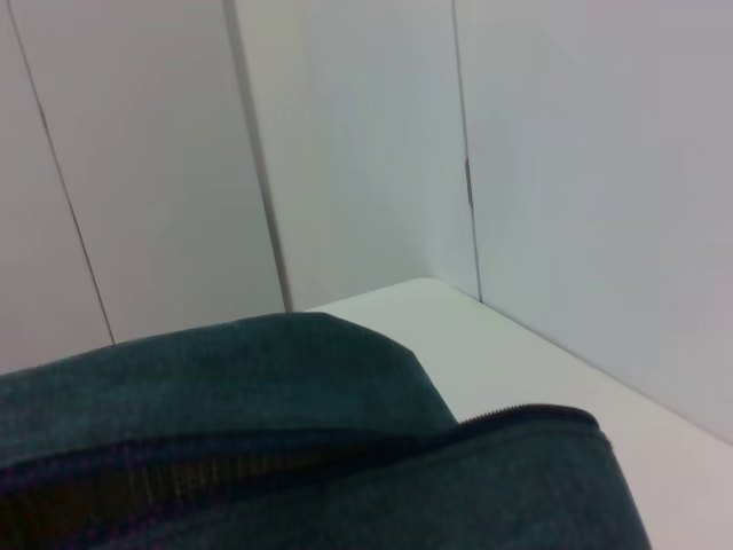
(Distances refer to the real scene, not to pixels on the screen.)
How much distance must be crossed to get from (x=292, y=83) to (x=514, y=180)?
0.54 meters

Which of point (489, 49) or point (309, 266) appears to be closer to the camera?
point (489, 49)

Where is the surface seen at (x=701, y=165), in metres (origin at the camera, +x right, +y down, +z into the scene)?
(0.196, -0.067, 0.418)

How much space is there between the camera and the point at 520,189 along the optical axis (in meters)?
0.59

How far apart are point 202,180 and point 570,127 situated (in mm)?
954

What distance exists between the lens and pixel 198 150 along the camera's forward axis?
1311 mm

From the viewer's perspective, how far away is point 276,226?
137.0 centimetres

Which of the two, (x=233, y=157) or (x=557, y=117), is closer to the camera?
(x=557, y=117)

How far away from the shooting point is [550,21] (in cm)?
49.4

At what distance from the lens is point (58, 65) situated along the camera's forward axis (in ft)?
3.88

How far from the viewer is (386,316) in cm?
76.2

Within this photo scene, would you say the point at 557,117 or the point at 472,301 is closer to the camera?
the point at 557,117

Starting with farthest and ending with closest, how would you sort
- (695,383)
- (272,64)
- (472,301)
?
1. (272,64)
2. (472,301)
3. (695,383)

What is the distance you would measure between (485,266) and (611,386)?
17.9 centimetres

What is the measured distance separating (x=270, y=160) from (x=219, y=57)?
20.7 centimetres

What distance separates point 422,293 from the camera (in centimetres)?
79.8

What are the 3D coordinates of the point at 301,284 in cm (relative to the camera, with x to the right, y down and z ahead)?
(-13.9, 1.4, 132.4)

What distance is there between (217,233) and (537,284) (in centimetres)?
89.9

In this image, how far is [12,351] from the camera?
4.379 feet

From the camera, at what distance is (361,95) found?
0.82m

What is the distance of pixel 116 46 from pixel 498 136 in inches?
33.98

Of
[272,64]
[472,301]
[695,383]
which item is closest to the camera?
[695,383]

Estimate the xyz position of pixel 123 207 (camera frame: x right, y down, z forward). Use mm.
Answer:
(-470, -130, 1306)
